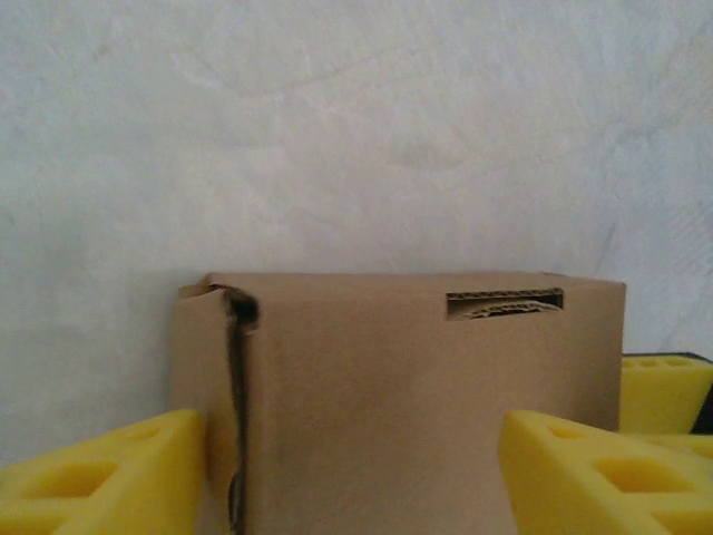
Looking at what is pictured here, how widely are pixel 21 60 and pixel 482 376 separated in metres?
0.14

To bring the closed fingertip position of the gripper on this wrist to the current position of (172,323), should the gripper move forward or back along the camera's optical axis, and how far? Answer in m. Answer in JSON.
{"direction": "forward", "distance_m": 0.028}

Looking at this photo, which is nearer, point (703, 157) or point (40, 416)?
point (40, 416)

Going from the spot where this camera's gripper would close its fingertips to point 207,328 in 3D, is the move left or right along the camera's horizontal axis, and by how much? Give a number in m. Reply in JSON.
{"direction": "left", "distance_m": 0.033}

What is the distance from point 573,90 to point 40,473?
11.23 inches

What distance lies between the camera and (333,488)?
0.10 m

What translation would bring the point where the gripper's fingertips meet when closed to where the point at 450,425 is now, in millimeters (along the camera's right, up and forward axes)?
(26, -7, 25)

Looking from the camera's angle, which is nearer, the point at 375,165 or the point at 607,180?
the point at 375,165

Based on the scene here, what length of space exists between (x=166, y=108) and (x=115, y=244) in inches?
1.56

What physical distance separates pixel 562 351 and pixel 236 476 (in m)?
0.11

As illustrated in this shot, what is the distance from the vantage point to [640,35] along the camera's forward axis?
0.978ft

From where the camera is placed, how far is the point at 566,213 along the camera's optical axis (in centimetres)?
24.7

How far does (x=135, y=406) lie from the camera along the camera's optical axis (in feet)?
0.38

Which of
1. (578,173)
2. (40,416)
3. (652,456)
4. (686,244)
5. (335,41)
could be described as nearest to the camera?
(652,456)

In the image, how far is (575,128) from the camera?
0.821ft

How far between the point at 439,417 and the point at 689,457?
2.23 inches

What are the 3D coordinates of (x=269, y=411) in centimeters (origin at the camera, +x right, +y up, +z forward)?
(-1.6, -2.8, 8.5)

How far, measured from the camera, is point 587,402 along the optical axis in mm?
157

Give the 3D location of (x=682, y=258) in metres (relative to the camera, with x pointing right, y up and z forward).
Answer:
(0.278, 0.009, 0.362)

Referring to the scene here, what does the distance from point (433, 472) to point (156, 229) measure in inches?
3.89

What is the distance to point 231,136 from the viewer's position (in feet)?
0.43

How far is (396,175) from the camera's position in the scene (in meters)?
0.17

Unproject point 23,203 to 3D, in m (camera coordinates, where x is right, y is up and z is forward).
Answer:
(-0.076, 0.015, 0.101)

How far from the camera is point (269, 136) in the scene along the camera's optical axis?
5.40 inches

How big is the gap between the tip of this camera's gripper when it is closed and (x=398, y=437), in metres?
0.02

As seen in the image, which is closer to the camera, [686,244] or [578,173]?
[578,173]

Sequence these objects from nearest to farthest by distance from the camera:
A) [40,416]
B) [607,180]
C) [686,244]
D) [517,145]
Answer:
[40,416]
[517,145]
[607,180]
[686,244]
